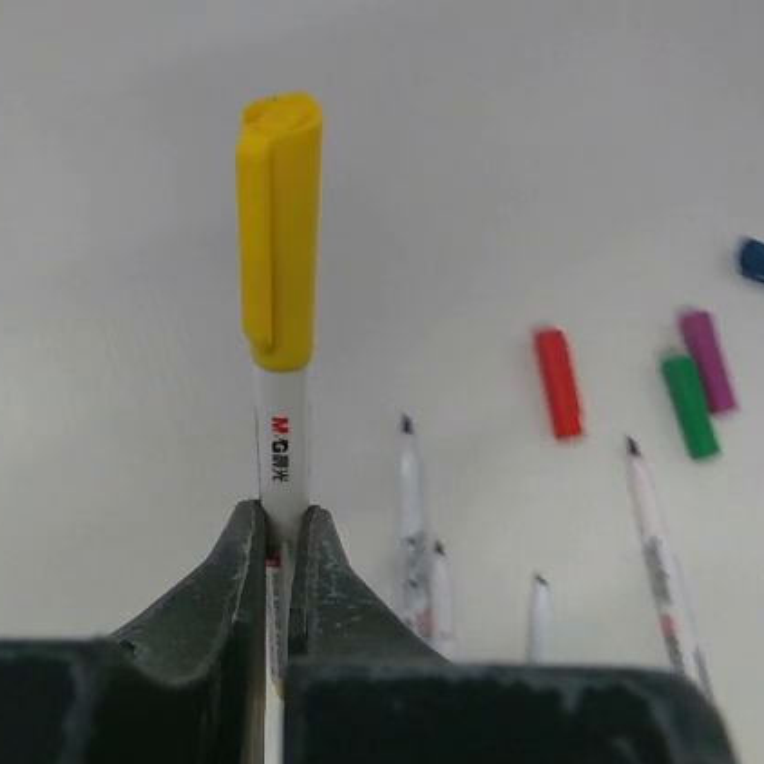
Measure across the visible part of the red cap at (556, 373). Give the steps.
Actual size ≈ 4.1 cm
Edge pixels: (547, 329), (571, 437)
Apparent size = √((571 - 547)² + (437 - 329)²) = 111 px
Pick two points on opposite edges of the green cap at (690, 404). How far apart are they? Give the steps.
Actual size ≈ 4.2 cm
Edge pixels: (674, 353), (707, 456)
Apparent size = √((707 - 674)² + (456 - 353)²) = 108 px
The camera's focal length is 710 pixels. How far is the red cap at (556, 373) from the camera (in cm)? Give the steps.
Depth = focal length · actual size / apparent size = 710 · 4.1 / 111 = 26.2 cm
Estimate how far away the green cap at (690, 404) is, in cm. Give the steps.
Depth = focal length · actual size / apparent size = 710 · 4.2 / 108 = 27.6 cm
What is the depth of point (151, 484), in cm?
24.5
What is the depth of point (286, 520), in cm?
13.3
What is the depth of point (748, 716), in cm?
27.0
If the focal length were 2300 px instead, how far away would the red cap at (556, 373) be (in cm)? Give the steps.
Depth = focal length · actual size / apparent size = 2300 · 4.1 / 111 = 85.0 cm
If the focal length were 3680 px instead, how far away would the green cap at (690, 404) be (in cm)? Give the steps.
Depth = focal length · actual size / apparent size = 3680 · 4.2 / 108 = 143.1 cm
